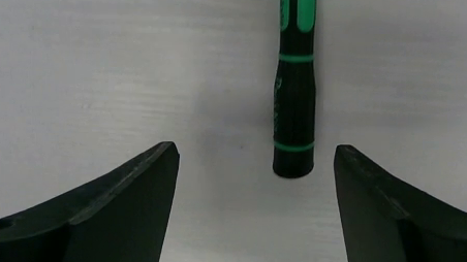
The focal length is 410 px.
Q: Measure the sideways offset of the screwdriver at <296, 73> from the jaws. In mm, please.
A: right: 15 mm
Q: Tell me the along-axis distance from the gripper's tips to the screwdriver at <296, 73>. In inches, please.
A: approx. 0.8 in
